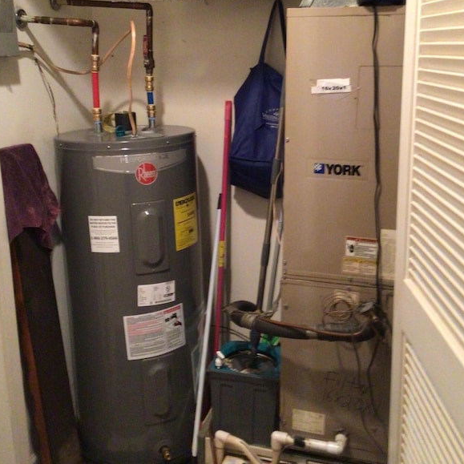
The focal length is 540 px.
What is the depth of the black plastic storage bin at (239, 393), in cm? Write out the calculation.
Edge pixels: (246, 341), (246, 442)
True size ≈ 35.1 cm
Apparent size = 442 − 341 = 101 px
Distance from the camera = focal length × true size ÷ apparent size = 540 × 35.1 ÷ 101 = 187.7 cm
